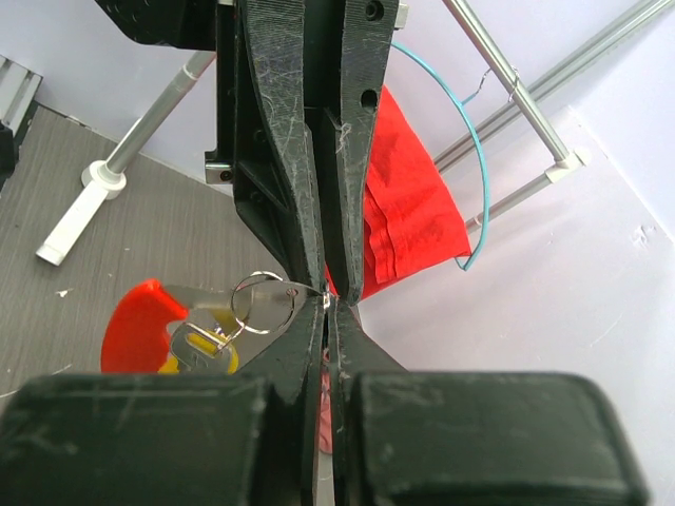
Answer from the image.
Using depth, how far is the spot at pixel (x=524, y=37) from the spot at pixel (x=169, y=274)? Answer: 75.2 centimeters
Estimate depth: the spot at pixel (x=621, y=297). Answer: 63.1 centimeters
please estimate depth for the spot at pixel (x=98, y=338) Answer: 52.8 centimeters
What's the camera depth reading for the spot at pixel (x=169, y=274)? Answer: 65.8 centimeters
